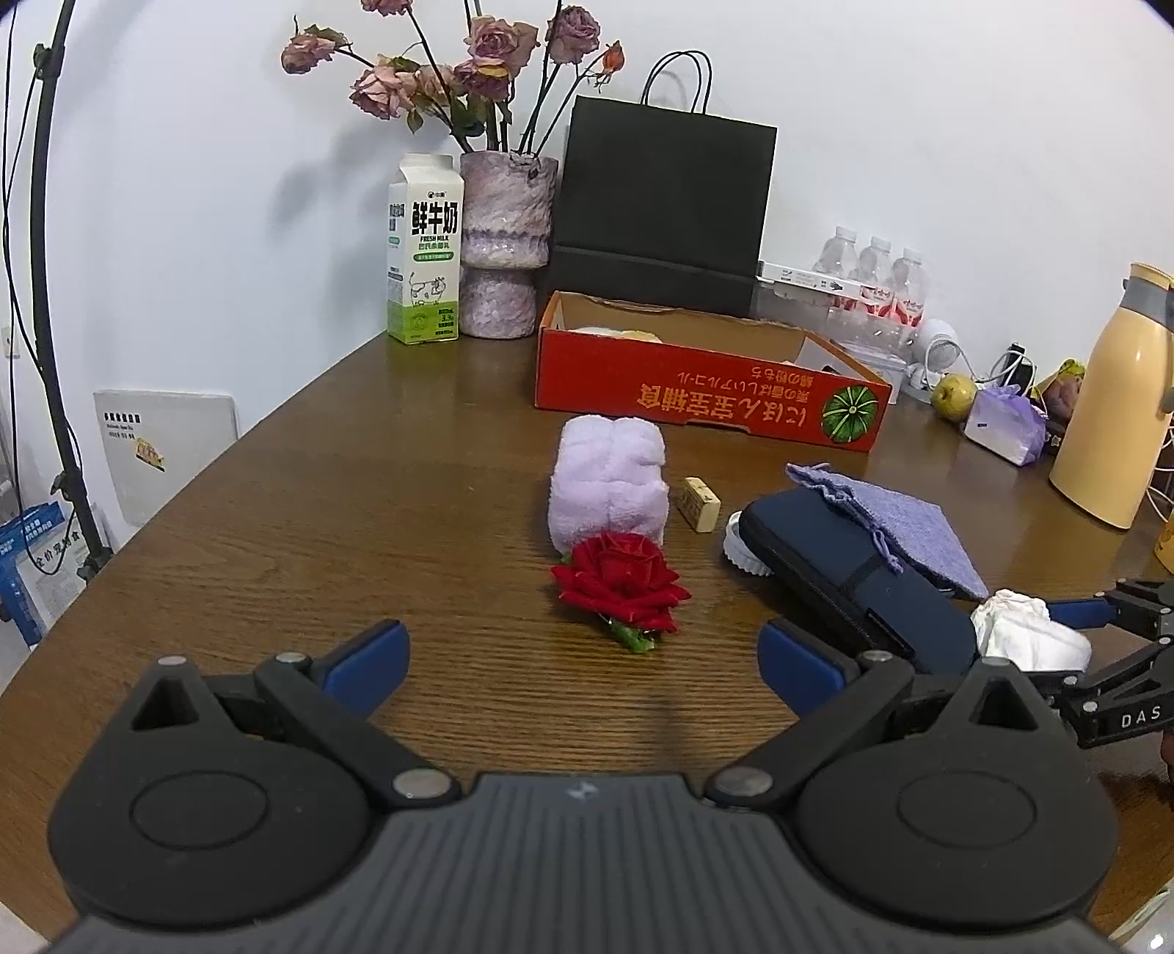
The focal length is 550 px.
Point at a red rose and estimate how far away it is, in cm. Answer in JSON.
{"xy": [621, 579], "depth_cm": 22.7}
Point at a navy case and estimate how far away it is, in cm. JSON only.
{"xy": [851, 569], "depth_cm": 23.5}
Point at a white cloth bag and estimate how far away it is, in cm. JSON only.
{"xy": [1028, 630], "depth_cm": 21.1}
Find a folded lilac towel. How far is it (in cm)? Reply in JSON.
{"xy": [608, 487], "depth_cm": 25.1}
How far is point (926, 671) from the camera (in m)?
0.195
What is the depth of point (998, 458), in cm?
55.3
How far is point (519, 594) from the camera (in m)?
0.256
